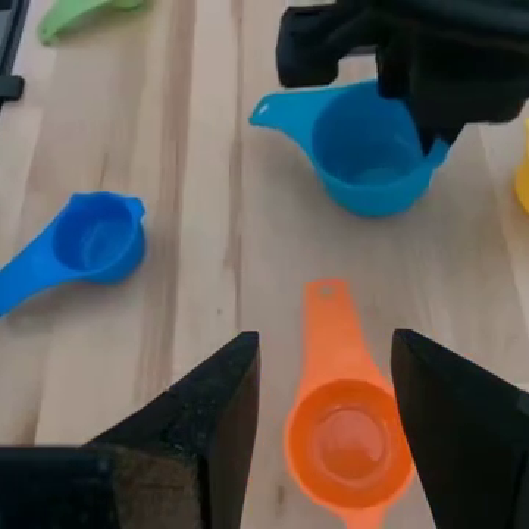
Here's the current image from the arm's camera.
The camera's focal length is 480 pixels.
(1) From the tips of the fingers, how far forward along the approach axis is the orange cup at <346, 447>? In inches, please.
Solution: 5.2 in
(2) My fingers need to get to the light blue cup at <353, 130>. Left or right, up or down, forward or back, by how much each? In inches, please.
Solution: Right 1.7 in, up 1.1 in and forward 10.1 in
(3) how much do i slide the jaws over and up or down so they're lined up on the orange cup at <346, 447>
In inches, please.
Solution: Right 1.2 in and down 5.7 in
